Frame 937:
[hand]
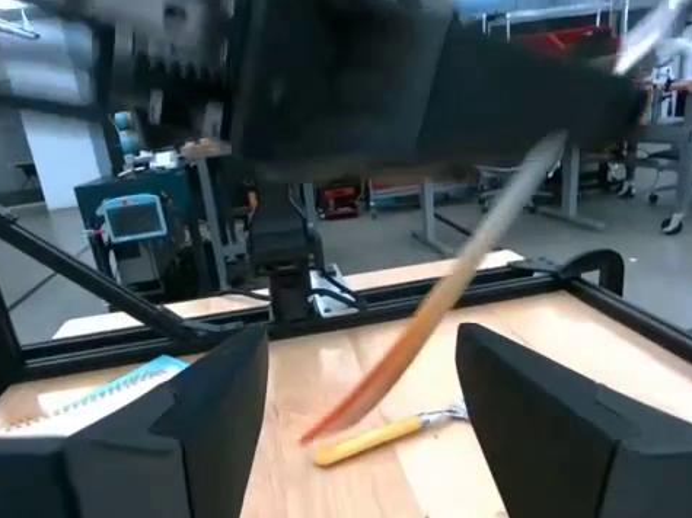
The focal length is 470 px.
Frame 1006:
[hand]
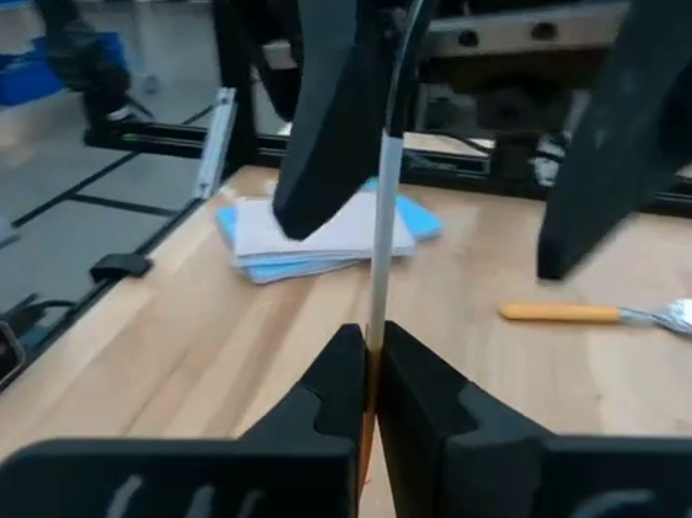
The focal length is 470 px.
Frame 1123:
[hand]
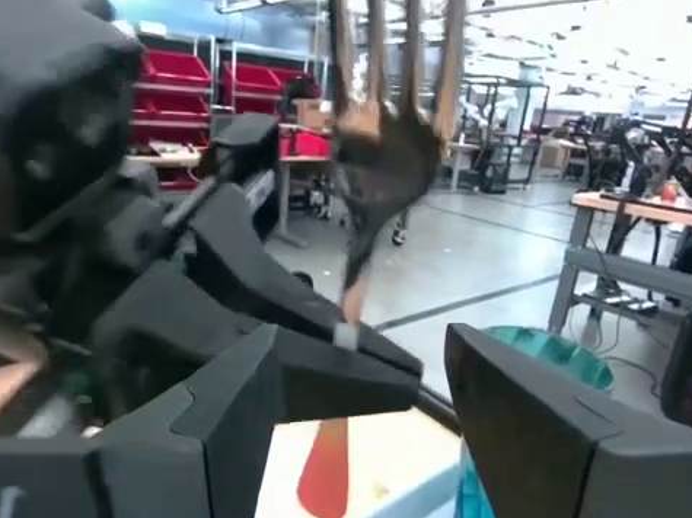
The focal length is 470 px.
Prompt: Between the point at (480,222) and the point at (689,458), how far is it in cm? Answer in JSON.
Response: {"result_cm": 530.6}

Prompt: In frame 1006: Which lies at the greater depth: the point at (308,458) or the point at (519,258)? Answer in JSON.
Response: {"result": "point at (519,258)"}

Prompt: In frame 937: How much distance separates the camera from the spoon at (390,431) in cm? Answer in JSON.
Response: {"result_cm": 39.9}

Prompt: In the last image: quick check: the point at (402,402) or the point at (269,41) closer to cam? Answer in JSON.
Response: {"result": "point at (402,402)"}

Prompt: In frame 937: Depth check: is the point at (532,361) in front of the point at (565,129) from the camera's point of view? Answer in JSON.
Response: {"result": true}

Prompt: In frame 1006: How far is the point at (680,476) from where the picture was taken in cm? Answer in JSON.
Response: {"result_cm": 3.6}

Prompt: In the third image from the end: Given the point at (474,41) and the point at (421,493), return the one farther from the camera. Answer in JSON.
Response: {"result": "point at (421,493)"}

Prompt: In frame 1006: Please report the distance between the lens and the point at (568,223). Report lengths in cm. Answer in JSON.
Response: {"result_cm": 7.9}

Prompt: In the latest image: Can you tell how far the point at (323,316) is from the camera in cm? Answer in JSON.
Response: {"result_cm": 13.3}

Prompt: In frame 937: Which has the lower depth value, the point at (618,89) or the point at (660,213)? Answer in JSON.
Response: {"result": "point at (618,89)"}

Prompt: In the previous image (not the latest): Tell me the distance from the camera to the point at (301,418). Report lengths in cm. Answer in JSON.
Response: {"result_cm": 6.2}

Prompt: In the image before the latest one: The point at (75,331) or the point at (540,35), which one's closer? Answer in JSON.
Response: {"result": "point at (540,35)"}

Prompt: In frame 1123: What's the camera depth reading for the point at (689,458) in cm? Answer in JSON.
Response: {"result_cm": 4.7}

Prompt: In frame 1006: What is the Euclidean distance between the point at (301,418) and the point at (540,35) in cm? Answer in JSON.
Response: {"result_cm": 12.6}

